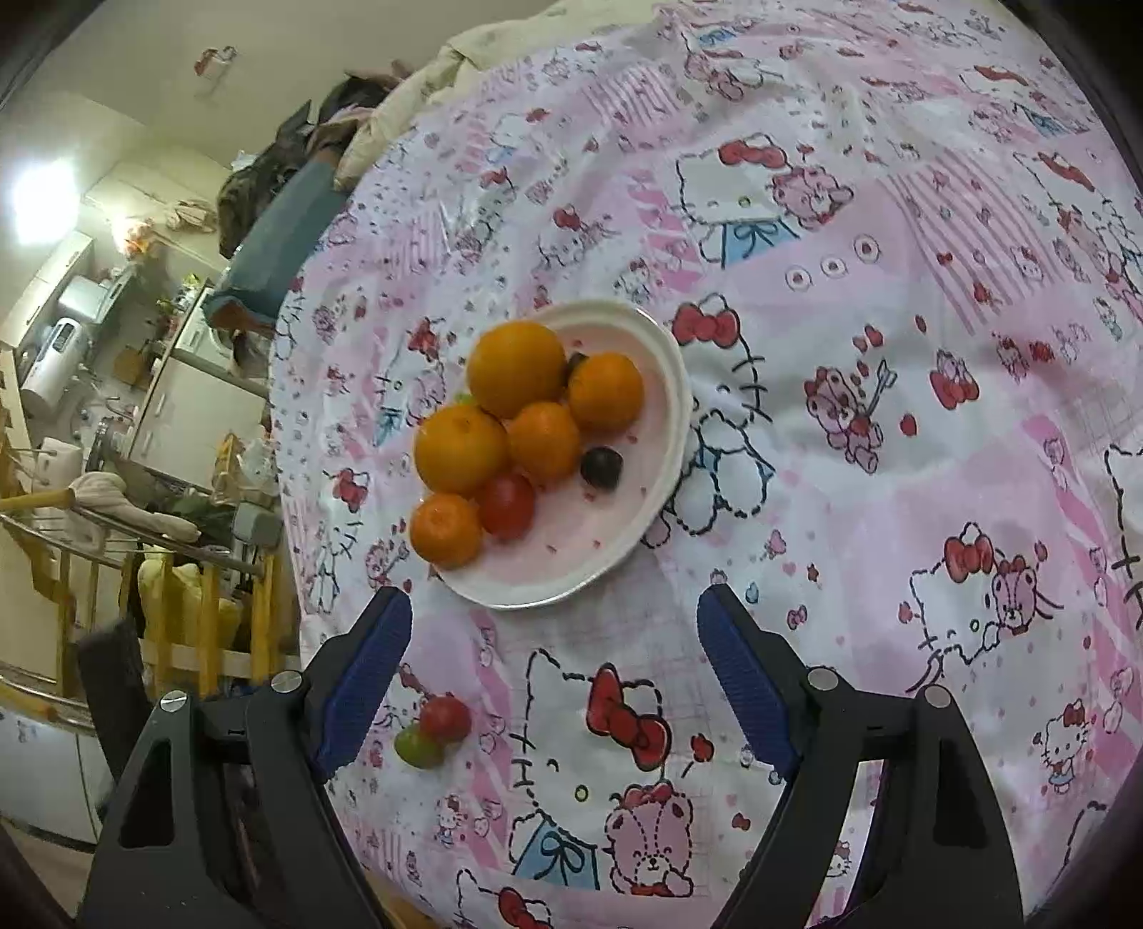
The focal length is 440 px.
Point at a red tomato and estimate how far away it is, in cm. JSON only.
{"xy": [506, 501], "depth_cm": 25.5}
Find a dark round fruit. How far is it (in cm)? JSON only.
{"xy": [601, 466], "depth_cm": 23.3}
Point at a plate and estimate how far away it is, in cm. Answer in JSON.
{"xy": [585, 530], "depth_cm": 24.0}
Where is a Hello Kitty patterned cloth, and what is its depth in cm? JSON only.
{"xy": [879, 221], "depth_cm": 15.7}
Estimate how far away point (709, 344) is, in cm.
21.4
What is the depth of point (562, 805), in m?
0.185
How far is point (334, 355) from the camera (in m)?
0.473
